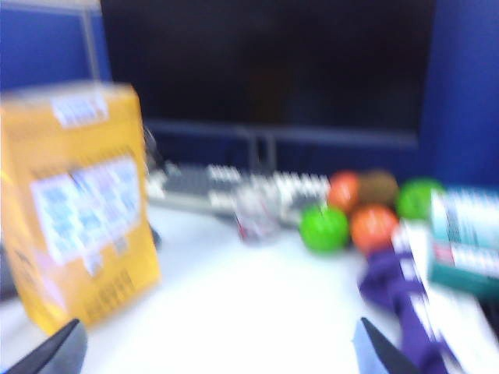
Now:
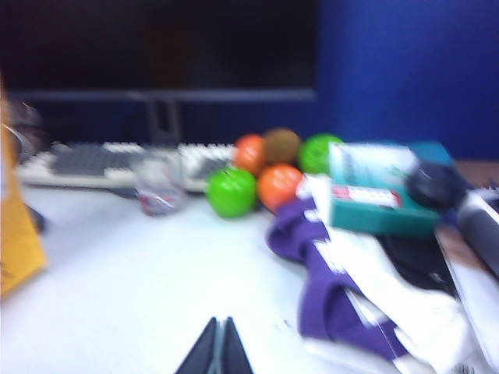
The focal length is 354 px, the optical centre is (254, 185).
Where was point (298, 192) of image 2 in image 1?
[394, 240]
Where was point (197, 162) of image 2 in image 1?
[291, 196]
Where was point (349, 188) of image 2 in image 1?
[452, 246]
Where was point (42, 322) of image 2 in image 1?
[156, 333]
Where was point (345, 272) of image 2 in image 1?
[443, 340]
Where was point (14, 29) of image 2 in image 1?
[148, 70]
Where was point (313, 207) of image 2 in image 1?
[410, 257]
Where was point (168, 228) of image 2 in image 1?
[261, 258]
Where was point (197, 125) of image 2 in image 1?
[293, 158]
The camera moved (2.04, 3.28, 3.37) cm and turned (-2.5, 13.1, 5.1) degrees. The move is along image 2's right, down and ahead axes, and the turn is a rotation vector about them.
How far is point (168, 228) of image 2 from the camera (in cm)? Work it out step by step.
Same point in image 1: (261, 258)
Lens distortion: small
Corrected for the turn = (261, 258) rotated by (2.5, -13.1, -5.1) degrees = (185, 246)
Shift in y = 246 - 228 = 18 px
Pixels from centre = 246 - 185 = 61 px
Depth = (focal length * move down - pixels from centre * move ahead) / shift = (354 * 3.28 - 61 * 3.37) / 18 = (1161.12 - 205.57) / 18 = 955.55 / 18 = 53.1 cm
